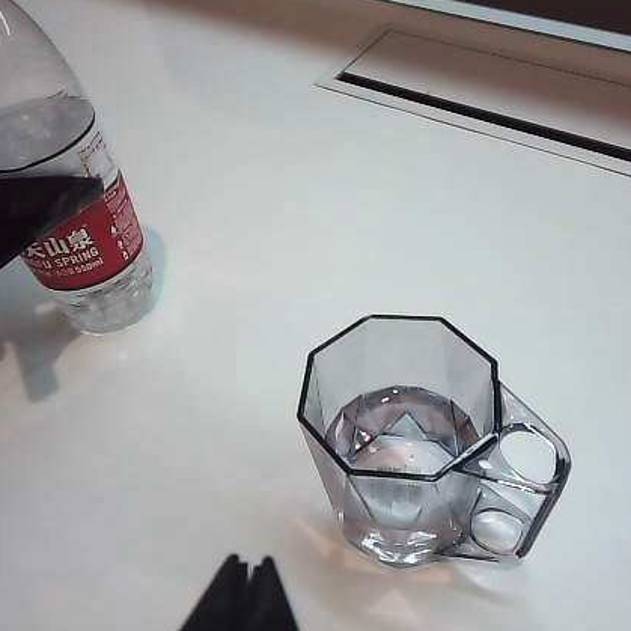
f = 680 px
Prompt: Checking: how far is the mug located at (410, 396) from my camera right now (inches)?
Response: It's 13.1 in away.

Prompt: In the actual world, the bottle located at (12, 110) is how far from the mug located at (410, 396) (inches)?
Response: Roughly 9.1 in in a straight line.

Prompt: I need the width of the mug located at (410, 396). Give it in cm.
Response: 12.9 cm

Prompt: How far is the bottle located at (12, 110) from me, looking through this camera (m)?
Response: Somewhere near 0.323 m.

